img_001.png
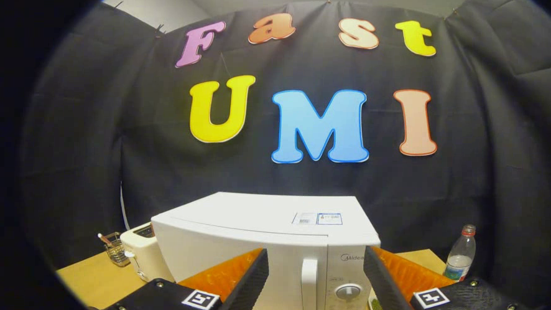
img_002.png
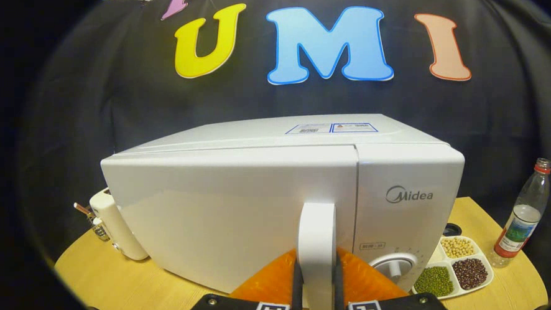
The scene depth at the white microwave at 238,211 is 5 in.
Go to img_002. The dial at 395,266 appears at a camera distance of 4 in.
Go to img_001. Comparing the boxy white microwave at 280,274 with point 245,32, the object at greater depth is point 245,32.
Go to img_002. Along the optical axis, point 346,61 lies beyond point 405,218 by 15 in.
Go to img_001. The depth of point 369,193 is 25 in.
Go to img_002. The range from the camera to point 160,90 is 26 in.
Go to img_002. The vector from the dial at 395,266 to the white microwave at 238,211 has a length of 5 in.
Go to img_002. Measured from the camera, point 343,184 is 4 in away.
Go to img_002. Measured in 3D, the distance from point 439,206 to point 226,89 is 25 in.
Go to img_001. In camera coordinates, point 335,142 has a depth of 27 in.
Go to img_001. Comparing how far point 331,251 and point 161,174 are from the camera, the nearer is point 331,251.
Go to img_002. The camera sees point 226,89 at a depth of 24 in.
